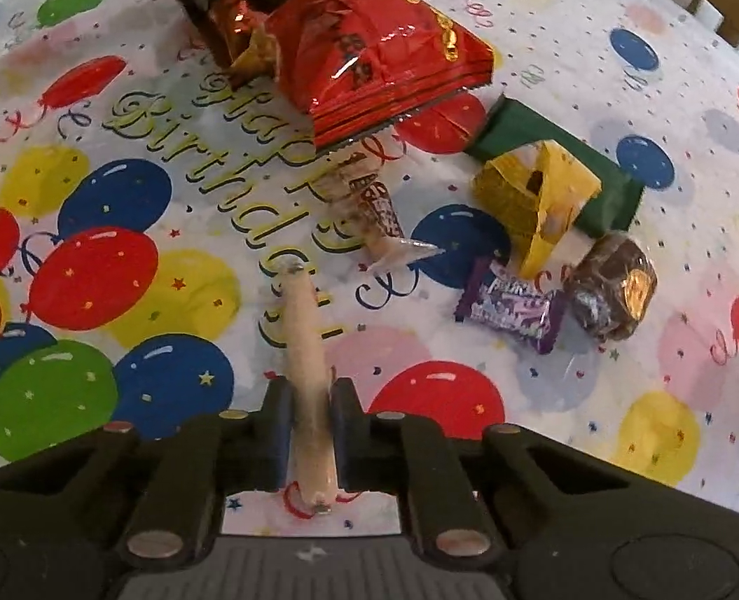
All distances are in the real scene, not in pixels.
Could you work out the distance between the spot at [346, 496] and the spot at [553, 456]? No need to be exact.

Approx. 0.09m.

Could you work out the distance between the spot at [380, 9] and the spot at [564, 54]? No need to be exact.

Approx. 0.16m.

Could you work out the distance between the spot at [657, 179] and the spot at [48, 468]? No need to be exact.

Approx. 0.29m.

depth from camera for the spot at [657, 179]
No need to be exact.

Approx. 0.25m.

